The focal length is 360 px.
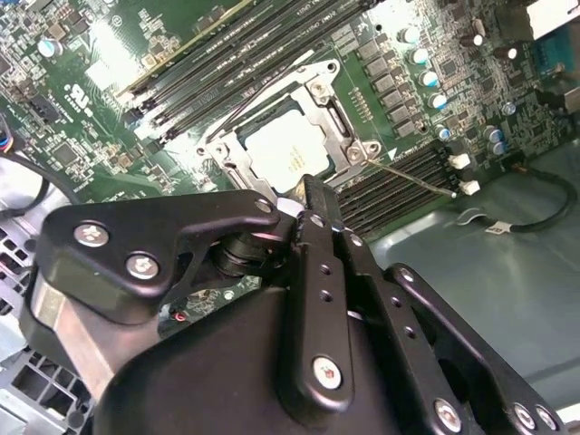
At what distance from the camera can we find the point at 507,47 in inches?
7.82

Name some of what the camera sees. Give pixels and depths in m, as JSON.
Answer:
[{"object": "thin metal lever", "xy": [421, 181], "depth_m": 0.239}]

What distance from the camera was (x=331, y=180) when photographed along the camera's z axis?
0.238 metres

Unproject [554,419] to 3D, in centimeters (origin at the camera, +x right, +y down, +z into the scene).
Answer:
(6.1, 4.7, 8.2)

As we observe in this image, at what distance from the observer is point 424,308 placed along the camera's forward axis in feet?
0.352

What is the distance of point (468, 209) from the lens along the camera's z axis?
235 mm

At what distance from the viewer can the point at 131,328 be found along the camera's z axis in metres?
0.069

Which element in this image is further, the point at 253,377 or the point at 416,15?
the point at 416,15

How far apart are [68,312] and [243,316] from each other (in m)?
0.033

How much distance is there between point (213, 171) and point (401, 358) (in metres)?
0.187

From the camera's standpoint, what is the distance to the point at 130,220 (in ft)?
0.259

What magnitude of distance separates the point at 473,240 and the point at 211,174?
171mm

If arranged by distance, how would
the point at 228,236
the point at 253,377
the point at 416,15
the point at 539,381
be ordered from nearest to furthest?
the point at 253,377 < the point at 228,236 < the point at 539,381 < the point at 416,15

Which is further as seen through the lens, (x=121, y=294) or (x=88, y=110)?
(x=88, y=110)

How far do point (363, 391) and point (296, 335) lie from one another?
18mm

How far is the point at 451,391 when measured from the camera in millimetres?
72

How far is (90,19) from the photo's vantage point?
0.639 feet

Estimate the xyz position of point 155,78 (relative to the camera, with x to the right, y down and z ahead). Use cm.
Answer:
(-7.7, -7.9, 20.6)
